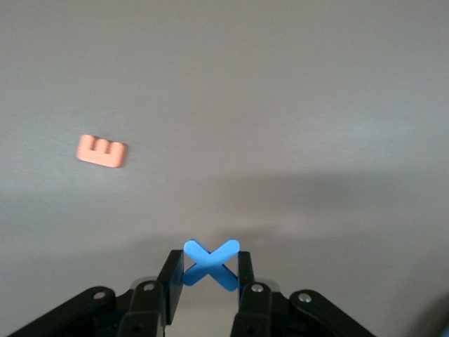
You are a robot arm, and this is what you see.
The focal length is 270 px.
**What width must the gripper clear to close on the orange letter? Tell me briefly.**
Looks like 19 mm.

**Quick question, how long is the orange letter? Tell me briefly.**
Around 34 mm, longest side.

